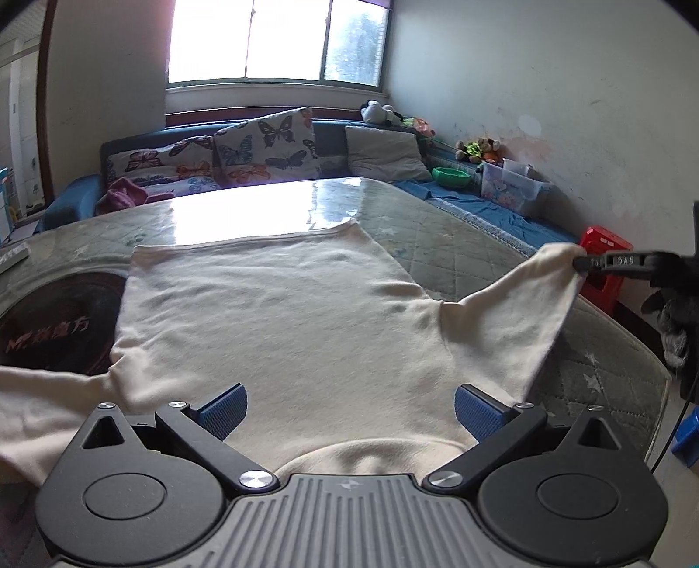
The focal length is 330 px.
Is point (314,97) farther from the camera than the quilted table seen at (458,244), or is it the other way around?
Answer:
Point (314,97).
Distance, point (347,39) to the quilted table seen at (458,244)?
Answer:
~303.3 cm.
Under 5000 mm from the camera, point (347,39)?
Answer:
Yes.
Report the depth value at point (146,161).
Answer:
~131.3 cm.
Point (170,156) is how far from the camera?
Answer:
~137.6 cm.
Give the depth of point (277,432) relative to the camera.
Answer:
~17.1 cm.
